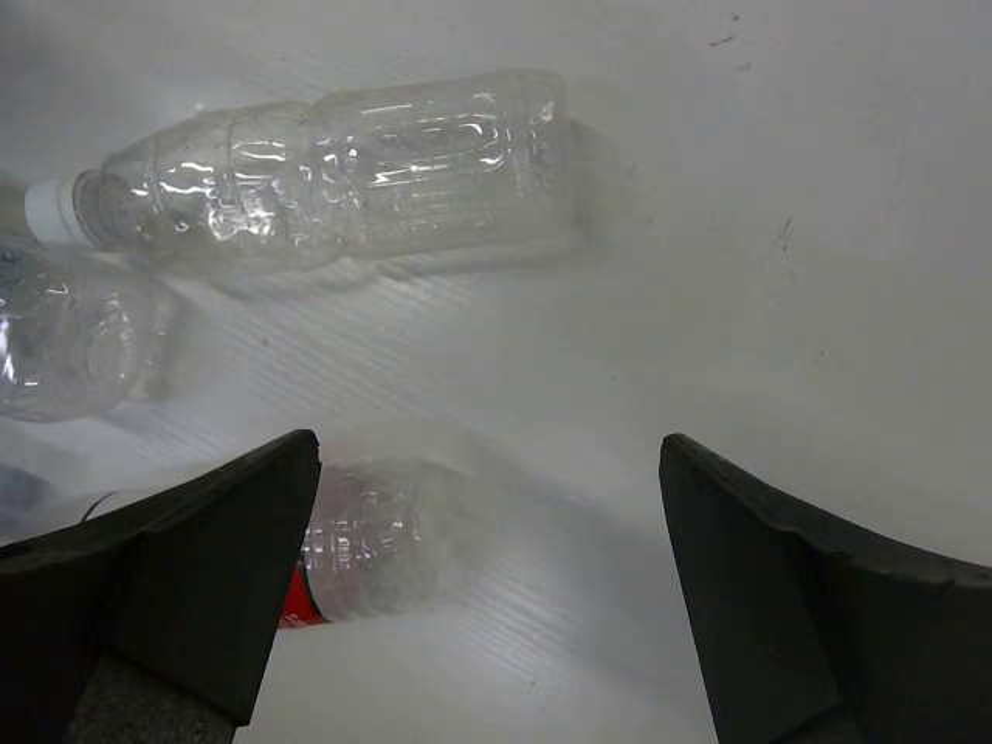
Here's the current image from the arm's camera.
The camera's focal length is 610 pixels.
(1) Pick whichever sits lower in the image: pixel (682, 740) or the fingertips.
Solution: Pixel (682, 740)
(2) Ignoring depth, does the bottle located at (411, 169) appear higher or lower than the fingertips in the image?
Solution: Higher
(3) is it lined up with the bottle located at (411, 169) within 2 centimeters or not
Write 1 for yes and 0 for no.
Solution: 0
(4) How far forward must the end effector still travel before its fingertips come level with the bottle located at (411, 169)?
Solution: Around 6.2 inches
